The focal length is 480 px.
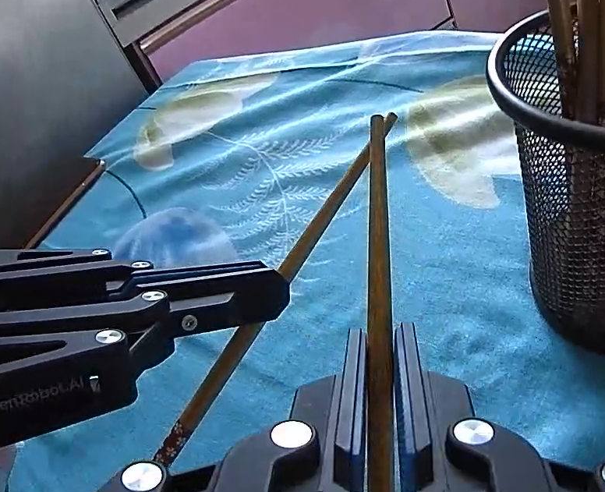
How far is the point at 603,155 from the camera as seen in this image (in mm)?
93

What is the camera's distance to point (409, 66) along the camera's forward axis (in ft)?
1.081

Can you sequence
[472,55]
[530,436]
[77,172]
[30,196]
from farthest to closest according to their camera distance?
[30,196]
[77,172]
[472,55]
[530,436]

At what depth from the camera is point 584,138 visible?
0.089 metres

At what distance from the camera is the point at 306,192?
0.283 metres

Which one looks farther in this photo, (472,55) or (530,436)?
(472,55)

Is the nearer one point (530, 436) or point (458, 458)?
point (458, 458)

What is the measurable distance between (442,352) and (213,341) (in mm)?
114

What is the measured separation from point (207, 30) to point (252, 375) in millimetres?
705

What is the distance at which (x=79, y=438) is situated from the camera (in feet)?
0.737

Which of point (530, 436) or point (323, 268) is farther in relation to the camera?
point (323, 268)

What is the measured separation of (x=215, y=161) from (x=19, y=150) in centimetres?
39.7

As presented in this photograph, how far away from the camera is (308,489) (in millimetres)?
73

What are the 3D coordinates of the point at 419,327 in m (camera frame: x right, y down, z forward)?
(0.047, 0.033, 0.189)

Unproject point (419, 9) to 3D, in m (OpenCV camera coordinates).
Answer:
(0.262, -0.559, 1.010)

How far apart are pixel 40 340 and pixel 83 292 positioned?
0.179 feet

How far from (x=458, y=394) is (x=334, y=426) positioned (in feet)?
0.087

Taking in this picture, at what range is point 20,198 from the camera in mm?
586

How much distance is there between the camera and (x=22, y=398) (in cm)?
9.1

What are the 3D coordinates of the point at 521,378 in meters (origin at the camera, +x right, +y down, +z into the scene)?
(0.077, 0.049, 0.154)

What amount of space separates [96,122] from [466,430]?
0.673 meters

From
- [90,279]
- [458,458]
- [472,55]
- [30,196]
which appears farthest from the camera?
[30,196]

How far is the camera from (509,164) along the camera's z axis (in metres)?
0.228
